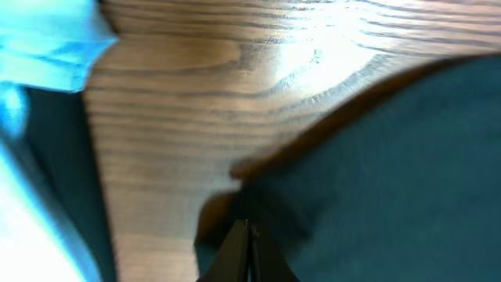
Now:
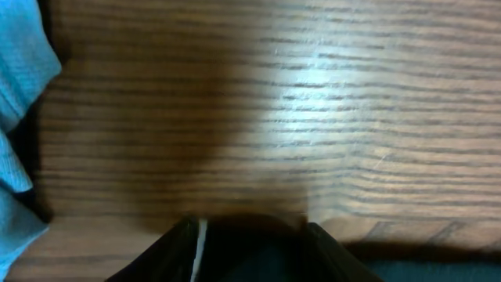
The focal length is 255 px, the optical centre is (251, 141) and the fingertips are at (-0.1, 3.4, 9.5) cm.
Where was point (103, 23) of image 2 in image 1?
out of view
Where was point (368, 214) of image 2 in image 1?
[369, 46]
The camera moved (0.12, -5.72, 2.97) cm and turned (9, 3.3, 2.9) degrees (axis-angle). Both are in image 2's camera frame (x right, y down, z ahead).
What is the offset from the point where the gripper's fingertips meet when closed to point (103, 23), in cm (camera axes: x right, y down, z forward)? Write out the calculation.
Match in image 1: out of view, so can't triangulate
Estimated depth ≈ 8.0 cm
Right of the camera = (x - centre x) × depth / focal length = (103 - 251) × 8.0 / 255 = -4.6 cm
Down from the camera = (y - centre y) × depth / focal length = (23 - 141) × 8.0 / 255 = -3.7 cm
From the fingertips = (right, down, depth) - fingertips = (-4.6, -3.7, 8.0) - (-0.1, 3.4, 9.5) = (-4.5, -7.1, -1.5) cm
Is that point where the fingertips would close? no
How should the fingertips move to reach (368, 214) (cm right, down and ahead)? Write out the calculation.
Match in image 1: (369, 46)
Lens distortion: small
Without the rotation = (369, 46) rotated by (-9, -3.3, -2.9) degrees = (343, 86)
Parallax in y = 86 - 214 = -128 px
Pixels from centre = 86 - 141 = -55 px
Depth = (focal length × move down - pixels from centre × move ahead) / parallax = (255 × (-5.72) - (-55) × 2.97) / (-128) = (-1458.6 - (-163.35)) / (-128) = -1295.25 / (-128) = 10.1 cm
Right of the camera = (x - centre x) × depth / focal length = (368 - 251) × 10.1 / 255 = 4.6 cm
Down from the camera = (y - centre y) × depth / focal length = (214 - 141) × 10.1 / 255 = 2.9 cm
From the fingertips = (right, down, depth) - fingertips = (4.6, 2.9, 10.1) - (-0.1, 3.4, 9.5) = (4.7, -0.5, 0.6) cm
Is that point where the fingertips would close? maybe
